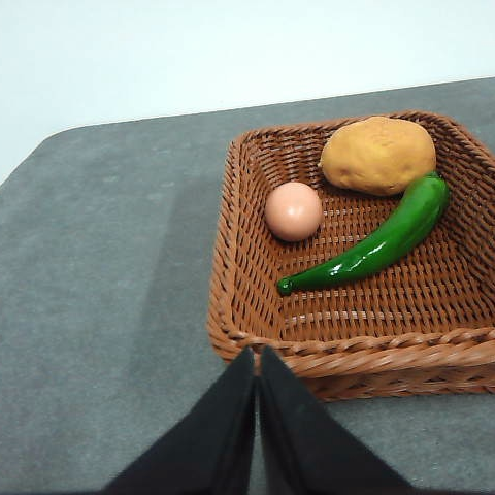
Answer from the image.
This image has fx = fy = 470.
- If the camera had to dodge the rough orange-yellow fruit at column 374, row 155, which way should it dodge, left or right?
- left
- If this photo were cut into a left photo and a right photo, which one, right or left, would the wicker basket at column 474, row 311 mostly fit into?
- right
